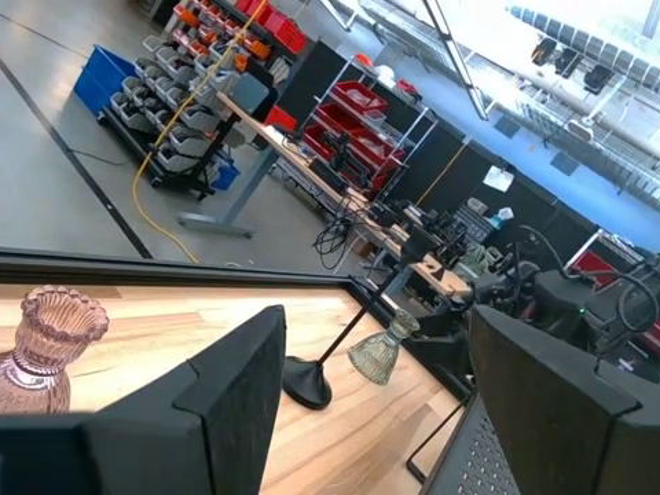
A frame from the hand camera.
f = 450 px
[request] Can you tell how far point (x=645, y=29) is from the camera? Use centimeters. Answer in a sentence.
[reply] Seen from the camera, point (x=645, y=29) lies at a depth of 316.8 cm.
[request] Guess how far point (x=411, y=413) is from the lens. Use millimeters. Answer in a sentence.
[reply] In this image, the depth of point (x=411, y=413) is roughly 581 mm.
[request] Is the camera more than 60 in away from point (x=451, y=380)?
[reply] no
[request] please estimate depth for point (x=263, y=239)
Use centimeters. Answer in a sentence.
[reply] Measured from the camera, point (x=263, y=239) is 355.3 cm away.
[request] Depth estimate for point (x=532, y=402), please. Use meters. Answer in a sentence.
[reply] Measured from the camera, point (x=532, y=402) is 0.076 m away.
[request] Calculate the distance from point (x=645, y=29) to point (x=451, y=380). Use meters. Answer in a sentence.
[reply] Going straight from point (x=645, y=29) to point (x=451, y=380) covers 3.672 m.
